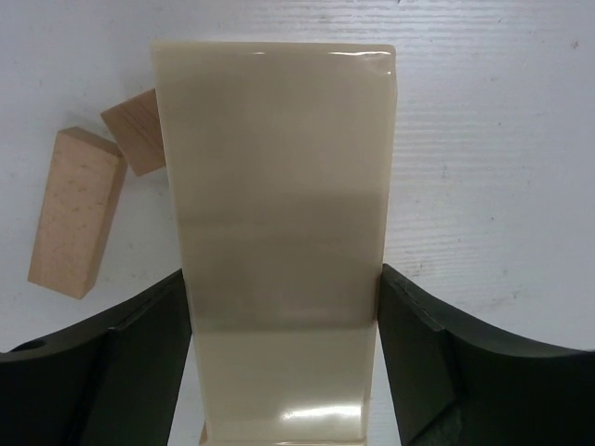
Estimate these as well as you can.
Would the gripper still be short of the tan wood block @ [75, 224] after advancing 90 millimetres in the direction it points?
No

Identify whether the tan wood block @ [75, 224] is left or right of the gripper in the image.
Left

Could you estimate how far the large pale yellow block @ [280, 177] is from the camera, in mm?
~118 millimetres

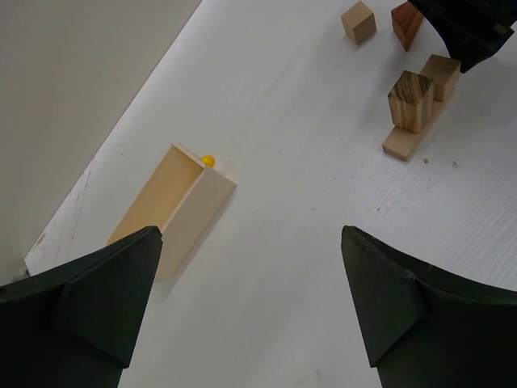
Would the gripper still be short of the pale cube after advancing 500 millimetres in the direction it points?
No

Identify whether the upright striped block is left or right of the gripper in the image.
Right

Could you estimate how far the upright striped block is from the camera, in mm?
~289 millimetres

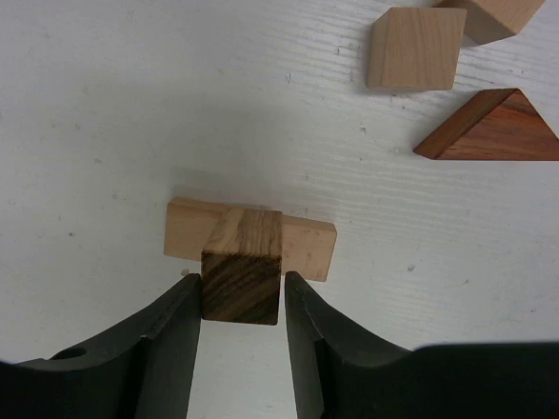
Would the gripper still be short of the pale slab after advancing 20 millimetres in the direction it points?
Yes

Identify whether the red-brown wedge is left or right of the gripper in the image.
Right

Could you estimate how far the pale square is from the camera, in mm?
~149 millimetres

